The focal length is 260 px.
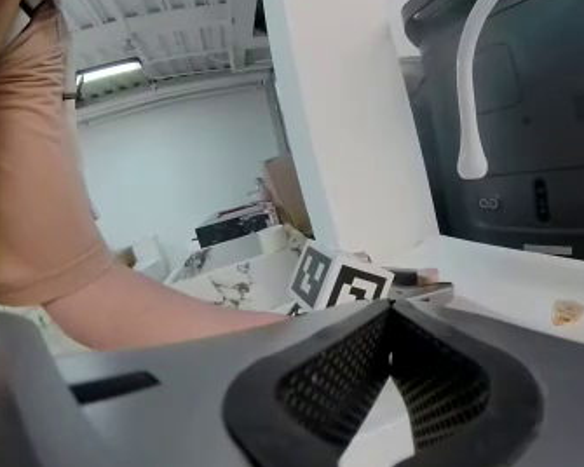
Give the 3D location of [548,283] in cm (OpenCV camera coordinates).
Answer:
(30.6, 8.3, 23.0)

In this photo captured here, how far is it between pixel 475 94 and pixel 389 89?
0.182 meters

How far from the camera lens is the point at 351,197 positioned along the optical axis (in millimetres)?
491

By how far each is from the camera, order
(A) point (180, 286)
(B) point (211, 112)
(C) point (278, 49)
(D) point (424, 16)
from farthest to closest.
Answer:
(B) point (211, 112) > (A) point (180, 286) > (C) point (278, 49) > (D) point (424, 16)

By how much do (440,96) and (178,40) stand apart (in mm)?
3489

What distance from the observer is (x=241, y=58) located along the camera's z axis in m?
3.122

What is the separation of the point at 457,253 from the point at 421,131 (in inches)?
14.74

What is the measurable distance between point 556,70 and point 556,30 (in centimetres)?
7.0

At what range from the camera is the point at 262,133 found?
3863 mm

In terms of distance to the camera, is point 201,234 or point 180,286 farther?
point 201,234

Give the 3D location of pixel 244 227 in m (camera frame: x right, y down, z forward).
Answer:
(-0.280, -0.033, 1.666)

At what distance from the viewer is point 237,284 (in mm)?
792

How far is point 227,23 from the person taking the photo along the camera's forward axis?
91.84 inches

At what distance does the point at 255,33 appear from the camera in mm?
2587

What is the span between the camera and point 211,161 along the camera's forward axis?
387.5 cm

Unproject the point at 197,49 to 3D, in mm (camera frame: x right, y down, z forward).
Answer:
(-1377, -2221, 3030)

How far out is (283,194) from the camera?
158.6 cm

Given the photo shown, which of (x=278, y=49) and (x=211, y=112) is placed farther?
(x=211, y=112)

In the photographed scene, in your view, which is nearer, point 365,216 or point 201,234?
point 365,216

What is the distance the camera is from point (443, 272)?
0.388m

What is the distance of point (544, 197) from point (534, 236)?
8.5 cm

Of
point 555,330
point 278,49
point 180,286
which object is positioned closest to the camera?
point 555,330

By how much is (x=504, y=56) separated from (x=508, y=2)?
10.4 cm
